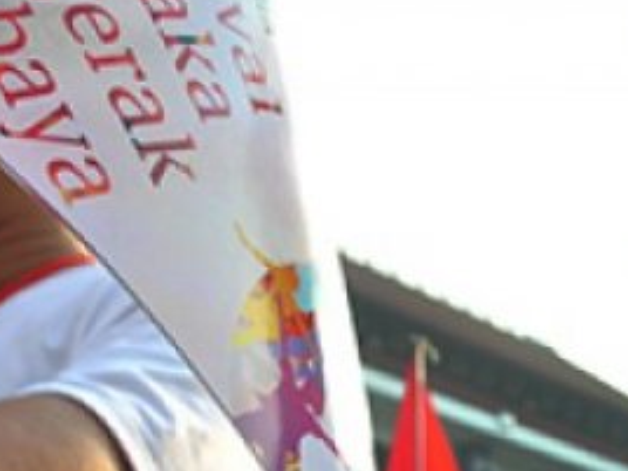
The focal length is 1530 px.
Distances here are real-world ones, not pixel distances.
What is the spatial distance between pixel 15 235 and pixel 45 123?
0.83 meters

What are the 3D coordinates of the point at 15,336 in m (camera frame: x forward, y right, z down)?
(1.43, -0.27, 0.09)

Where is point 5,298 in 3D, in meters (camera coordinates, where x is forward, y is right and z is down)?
(1.54, -0.30, 0.06)

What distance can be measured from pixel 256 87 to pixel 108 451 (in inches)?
11.8

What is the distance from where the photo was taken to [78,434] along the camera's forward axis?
1064 millimetres

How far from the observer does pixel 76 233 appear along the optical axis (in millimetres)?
806

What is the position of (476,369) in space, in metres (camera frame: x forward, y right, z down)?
(17.53, 1.88, 1.54)

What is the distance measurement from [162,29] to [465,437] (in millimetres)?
16479

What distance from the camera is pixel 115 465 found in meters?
1.08

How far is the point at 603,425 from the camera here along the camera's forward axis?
19628 mm

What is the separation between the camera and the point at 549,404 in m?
18.7

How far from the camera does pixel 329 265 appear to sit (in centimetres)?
100

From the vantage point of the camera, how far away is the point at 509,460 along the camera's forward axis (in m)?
18.2

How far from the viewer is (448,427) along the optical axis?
16.7 m

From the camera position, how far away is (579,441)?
19.0 m
